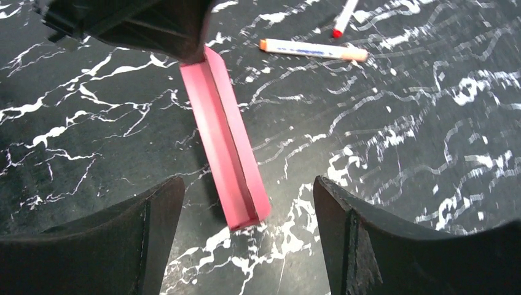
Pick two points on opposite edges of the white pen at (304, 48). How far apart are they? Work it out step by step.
Real span ≈ 12.5 cm
Endpoints: (259, 44), (367, 55)
Span in the image = √((367 - 259)² + (55 - 44)²) = 109 px
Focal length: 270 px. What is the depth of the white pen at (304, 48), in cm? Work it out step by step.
Distance from the camera = focal length · real span / span in the image = 270 · 12.5 / 109 = 31.0 cm
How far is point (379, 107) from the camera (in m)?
0.302
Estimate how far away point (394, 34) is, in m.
0.326
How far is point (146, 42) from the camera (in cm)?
15.6
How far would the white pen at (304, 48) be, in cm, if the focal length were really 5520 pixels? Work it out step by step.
Distance from the camera = focal length · real span / span in the image = 5520 · 12.5 / 109 = 633.0 cm
